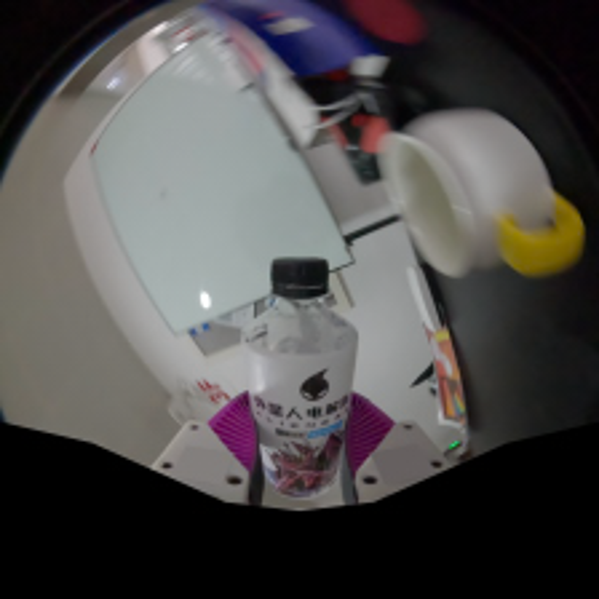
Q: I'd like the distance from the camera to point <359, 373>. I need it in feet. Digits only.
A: 5
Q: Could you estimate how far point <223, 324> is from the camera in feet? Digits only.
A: 5
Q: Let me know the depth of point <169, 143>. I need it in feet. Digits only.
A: 2
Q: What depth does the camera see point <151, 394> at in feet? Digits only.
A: 5
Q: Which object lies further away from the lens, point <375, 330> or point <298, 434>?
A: point <375, 330>
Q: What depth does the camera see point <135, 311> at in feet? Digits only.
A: 4
